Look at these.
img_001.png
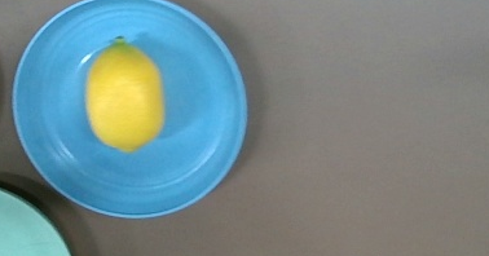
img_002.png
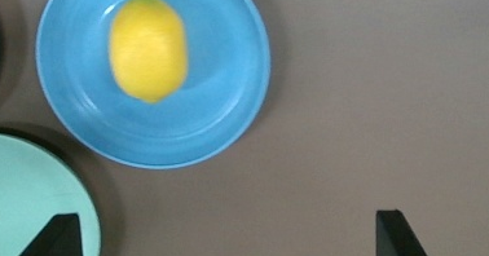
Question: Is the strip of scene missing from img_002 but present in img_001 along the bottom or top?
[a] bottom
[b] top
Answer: [b] top

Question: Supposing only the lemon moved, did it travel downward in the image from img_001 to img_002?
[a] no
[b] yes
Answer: [a] no

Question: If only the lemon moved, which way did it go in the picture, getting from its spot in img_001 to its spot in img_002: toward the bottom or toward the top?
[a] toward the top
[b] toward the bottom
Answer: [a] toward the top

